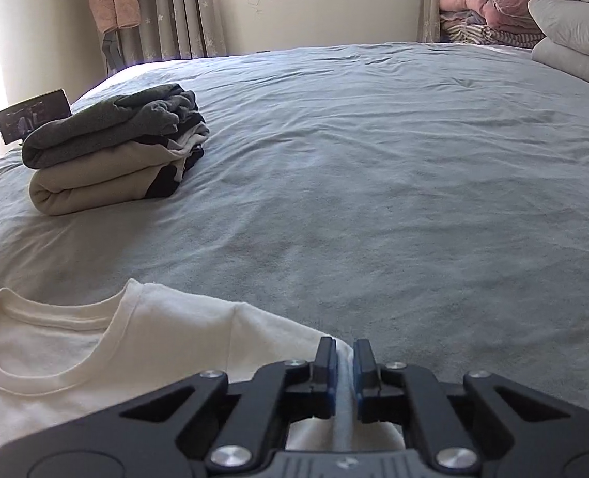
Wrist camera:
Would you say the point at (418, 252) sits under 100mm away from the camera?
no

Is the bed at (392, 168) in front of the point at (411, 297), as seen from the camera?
no

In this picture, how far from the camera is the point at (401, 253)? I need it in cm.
23.7cm

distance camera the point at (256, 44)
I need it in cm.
210.7cm

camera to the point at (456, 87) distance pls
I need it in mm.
605mm

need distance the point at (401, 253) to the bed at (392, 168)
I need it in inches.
5.1in

